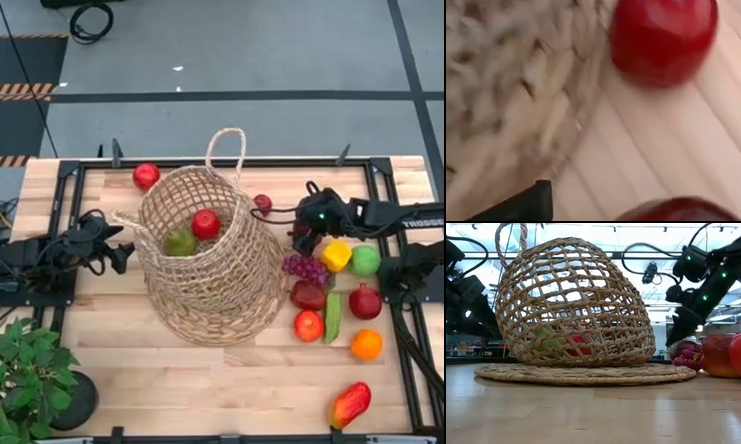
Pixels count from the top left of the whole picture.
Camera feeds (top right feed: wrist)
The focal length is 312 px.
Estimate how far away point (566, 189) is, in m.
0.17
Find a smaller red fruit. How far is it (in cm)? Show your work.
Pixel: (663, 27)
Edge pixels: (613, 19), (713, 42)
Size in pixels = sqrt((713 - 613)^2 + (42 - 19)^2) = 103 px
Actual size: about 5.6 cm
Distance from the camera = focal length * actual size / size in pixels = 312 * 5.6 / 103 = 17.0 cm
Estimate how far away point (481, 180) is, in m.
0.15
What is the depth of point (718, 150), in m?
0.19
